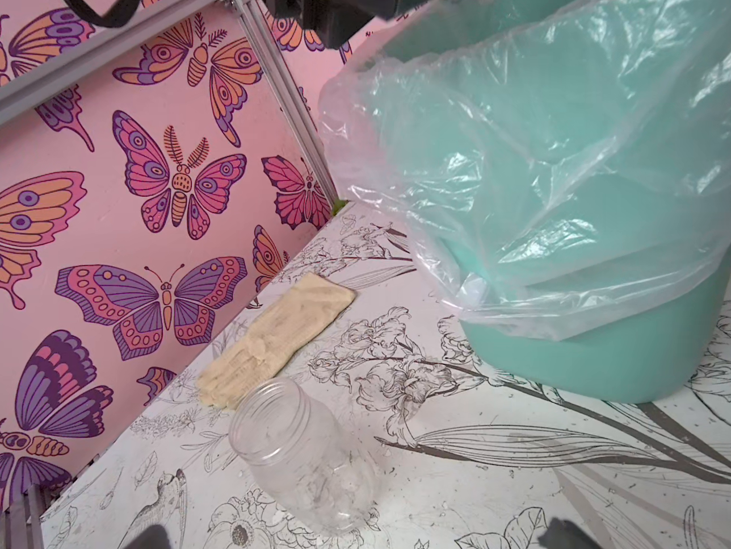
**Question:** If the gripper were to line up with the teal bin at [629, 361], would it shift left or right?
**Answer:** Right

**Question:** If I wanted my jaws lined up with the jar, how far would I slide sideways?
**Answer:** Left by 3.4 cm

**Question:** Depth to the teal bin at [629, 361], please.
**Answer:** 25.7 cm

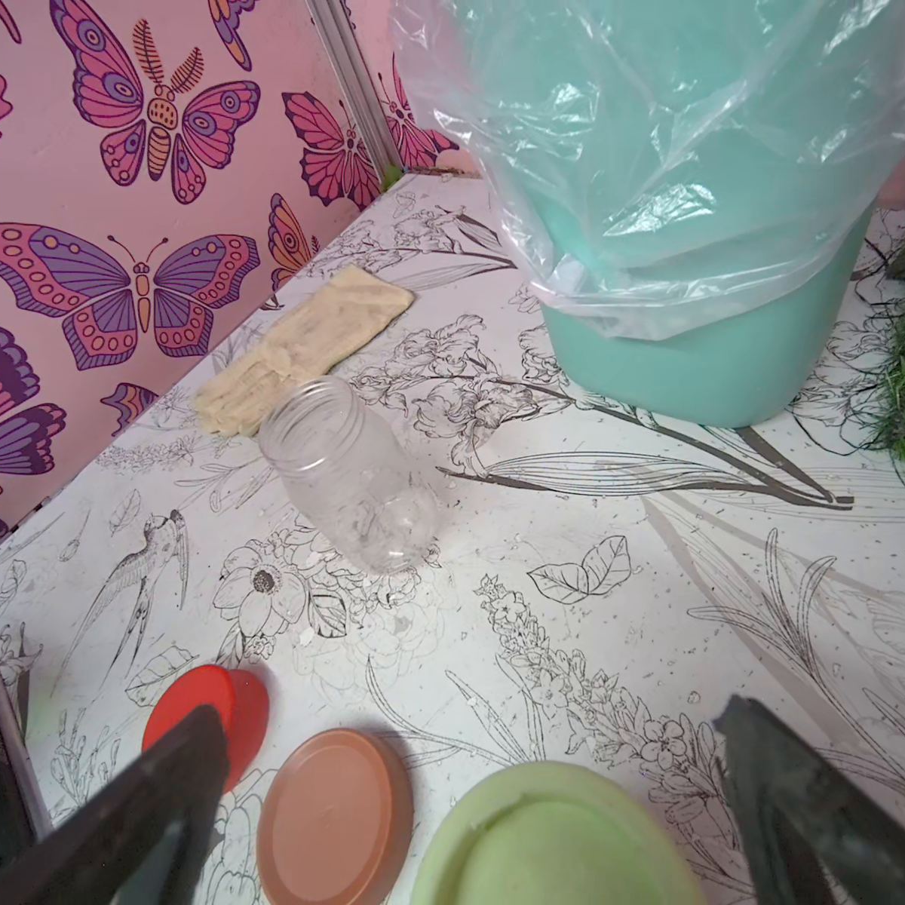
**Question:** If the gripper were to line up with the jar, would it shift left or right?
**Answer:** Left

**Question:** If I wanted my jaws lined up with the teal bin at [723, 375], how far would I slide sideways?
**Answer:** Right by 14.9 cm

**Question:** Depth to the green lid, please.
**Answer:** 14.5 cm

